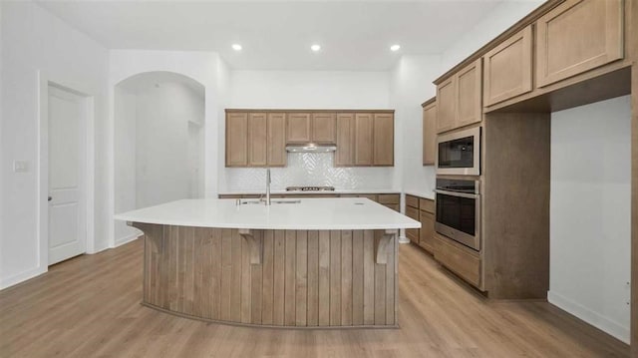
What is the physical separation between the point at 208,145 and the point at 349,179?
2.55 m

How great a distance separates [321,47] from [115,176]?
145 inches

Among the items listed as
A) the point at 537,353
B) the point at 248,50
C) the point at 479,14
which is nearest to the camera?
the point at 537,353

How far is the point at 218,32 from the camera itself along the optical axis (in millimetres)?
4039

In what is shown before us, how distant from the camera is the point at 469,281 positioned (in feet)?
9.46

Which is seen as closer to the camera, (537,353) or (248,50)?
(537,353)

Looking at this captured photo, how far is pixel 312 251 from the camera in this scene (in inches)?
86.3

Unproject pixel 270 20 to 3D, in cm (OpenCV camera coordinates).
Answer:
(-60, -198, 373)

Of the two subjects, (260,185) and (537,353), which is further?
(260,185)

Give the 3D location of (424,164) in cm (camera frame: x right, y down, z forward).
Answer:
(165, -23, 470)

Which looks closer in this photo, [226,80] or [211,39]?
[211,39]

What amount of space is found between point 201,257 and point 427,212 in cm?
301

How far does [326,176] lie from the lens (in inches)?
222

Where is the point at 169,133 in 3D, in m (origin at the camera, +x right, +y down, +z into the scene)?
(-3.00, -0.92, 6.02)

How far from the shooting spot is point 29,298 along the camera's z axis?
8.96 feet

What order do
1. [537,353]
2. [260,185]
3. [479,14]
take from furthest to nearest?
1. [260,185]
2. [479,14]
3. [537,353]

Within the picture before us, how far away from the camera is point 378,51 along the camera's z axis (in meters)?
4.70

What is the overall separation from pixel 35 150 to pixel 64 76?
1021mm

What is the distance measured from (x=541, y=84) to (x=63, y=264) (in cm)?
531

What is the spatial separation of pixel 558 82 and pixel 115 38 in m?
5.15

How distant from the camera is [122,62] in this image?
4574 mm

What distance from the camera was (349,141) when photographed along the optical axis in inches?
212

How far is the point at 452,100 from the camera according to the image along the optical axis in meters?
3.25
